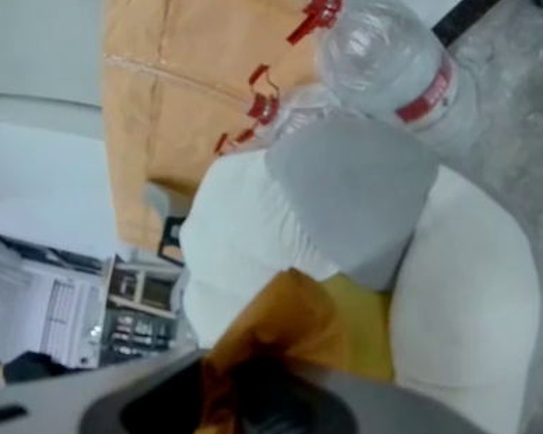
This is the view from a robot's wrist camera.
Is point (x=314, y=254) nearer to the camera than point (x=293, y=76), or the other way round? point (x=314, y=254)
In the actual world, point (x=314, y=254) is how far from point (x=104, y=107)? 894 millimeters
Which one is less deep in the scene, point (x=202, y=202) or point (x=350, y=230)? point (x=350, y=230)
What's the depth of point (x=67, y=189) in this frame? 1036 millimeters
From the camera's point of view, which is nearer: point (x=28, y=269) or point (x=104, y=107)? point (x=104, y=107)
